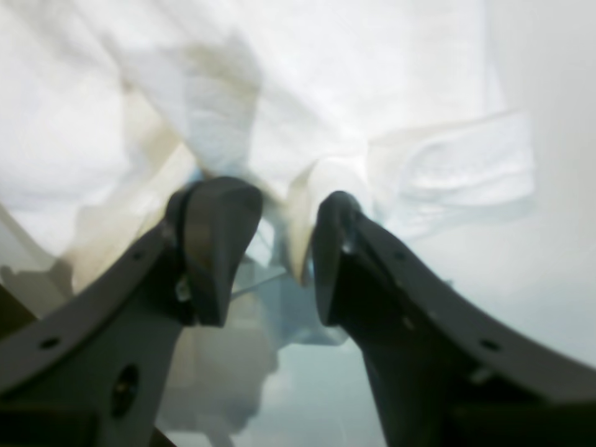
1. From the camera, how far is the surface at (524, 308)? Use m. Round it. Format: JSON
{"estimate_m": 0.17}
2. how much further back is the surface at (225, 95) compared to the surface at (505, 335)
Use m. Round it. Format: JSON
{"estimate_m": 0.06}
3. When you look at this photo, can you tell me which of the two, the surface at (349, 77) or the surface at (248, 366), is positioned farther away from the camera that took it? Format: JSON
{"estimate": "surface at (248, 366)"}
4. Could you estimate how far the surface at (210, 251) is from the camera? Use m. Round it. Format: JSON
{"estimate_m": 0.08}
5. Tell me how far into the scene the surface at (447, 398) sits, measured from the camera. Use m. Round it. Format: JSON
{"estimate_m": 0.06}
